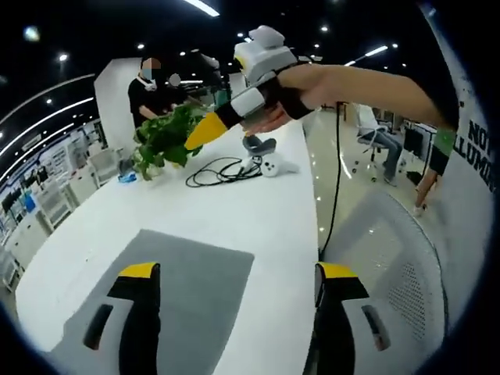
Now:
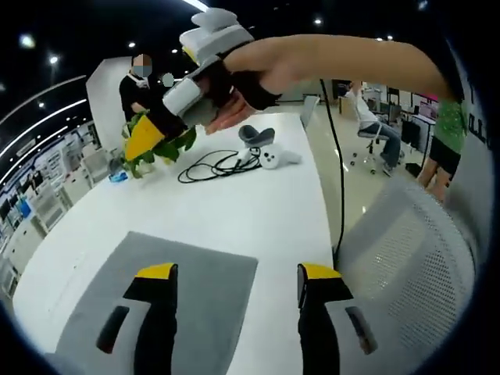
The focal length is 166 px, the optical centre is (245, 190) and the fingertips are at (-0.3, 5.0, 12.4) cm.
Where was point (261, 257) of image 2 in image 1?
[257, 253]
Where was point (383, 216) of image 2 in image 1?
[360, 223]
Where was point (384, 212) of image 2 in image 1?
[362, 219]
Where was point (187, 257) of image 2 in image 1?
[194, 252]
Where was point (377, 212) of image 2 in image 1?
[356, 220]
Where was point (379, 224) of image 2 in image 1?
[355, 232]
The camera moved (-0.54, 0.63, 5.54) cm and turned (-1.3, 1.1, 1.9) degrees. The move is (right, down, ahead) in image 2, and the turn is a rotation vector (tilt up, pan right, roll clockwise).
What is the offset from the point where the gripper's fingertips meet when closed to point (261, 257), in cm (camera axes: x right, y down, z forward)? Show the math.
Same point in image 1: (257, 253)
Lens distortion: small
Without the rotation = (257, 253) rotated by (1.3, -1.1, -1.9) degrees = (256, 248)
Disparity in y = 248 − 257 = -9 px, too small to triangulate
Estimated depth ≈ 26.2 cm
Right of the camera ≈ 2.7 cm
Down from the camera ≈ 11.3 cm
Offset = (right, down, depth) − fingertips = (2.7, 11.3, 26.2) − (-0.3, 5.0, 12.4) = (3.0, 6.3, 13.8) cm
Is that point where the fingertips would close? no
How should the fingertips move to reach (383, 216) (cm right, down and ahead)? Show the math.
Same point in image 1: (360, 223)
Lens distortion: too large to triangulate
Estimated depth ≈ 17.4 cm
Right of the camera ≈ 19.8 cm
Down from the camera ≈ 3.7 cm
Offset = (right, down, depth) − fingertips = (19.8, 3.7, 17.4) − (-0.3, 5.0, 12.4) = (20.1, -1.3, 5.0) cm
Is that point where the fingertips would close? no
